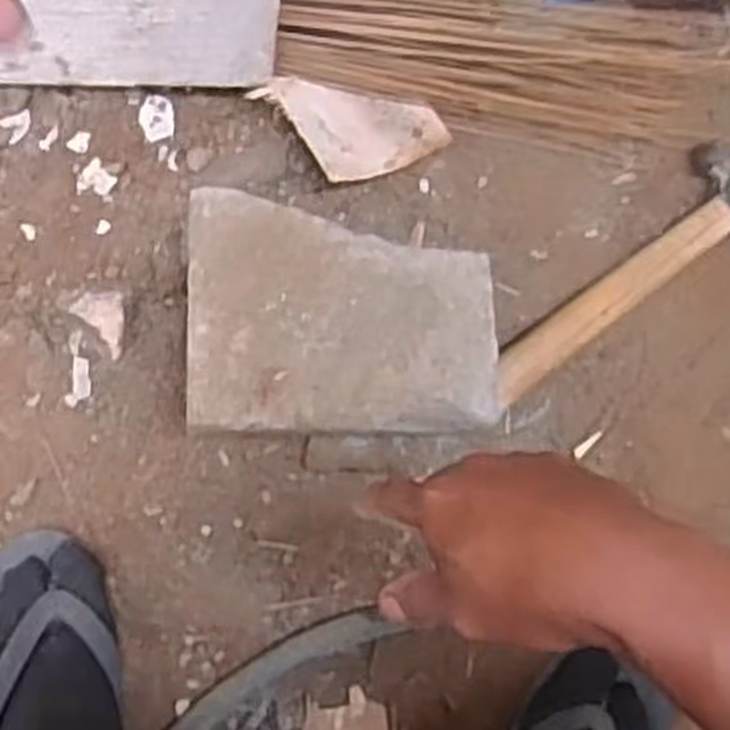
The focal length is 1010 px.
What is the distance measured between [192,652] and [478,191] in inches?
16.51

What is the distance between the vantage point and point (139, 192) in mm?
774

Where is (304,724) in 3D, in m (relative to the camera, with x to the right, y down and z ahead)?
(-0.048, 0.262, 0.772)

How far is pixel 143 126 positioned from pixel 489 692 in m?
0.508

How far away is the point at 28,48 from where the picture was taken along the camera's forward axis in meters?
0.723

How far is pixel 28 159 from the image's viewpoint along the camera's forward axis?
30.18 inches

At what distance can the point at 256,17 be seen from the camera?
715 millimetres

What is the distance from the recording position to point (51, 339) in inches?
28.93

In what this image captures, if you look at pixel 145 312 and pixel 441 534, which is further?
pixel 145 312

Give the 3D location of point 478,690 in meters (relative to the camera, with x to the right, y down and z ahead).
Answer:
(0.080, 0.239, 0.796)

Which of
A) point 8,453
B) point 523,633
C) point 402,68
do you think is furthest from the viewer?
point 402,68

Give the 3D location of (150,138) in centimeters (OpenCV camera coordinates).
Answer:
(-17.3, -18.3, 78.7)

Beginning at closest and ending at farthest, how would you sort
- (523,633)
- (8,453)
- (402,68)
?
(523,633)
(8,453)
(402,68)

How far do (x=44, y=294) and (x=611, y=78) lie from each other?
486mm

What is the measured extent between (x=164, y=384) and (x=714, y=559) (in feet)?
1.527

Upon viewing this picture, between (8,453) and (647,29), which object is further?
(647,29)

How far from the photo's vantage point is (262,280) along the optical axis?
2.206 ft

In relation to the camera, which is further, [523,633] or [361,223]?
[361,223]

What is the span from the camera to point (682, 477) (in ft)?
2.760

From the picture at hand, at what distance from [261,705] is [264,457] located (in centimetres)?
18.0

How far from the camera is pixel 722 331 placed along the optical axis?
846 mm

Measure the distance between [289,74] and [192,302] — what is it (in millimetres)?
233

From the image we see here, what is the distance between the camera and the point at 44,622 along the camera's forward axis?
68.7cm
